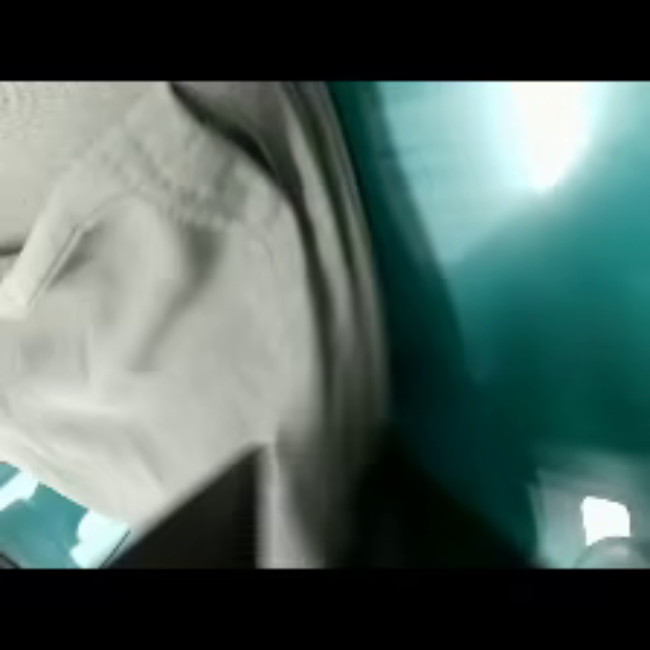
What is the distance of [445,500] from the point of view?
0.421 ft

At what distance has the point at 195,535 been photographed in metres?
0.12

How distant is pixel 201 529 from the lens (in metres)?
0.12

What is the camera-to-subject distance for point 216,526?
0.12 meters

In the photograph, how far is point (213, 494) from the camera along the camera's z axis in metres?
0.13
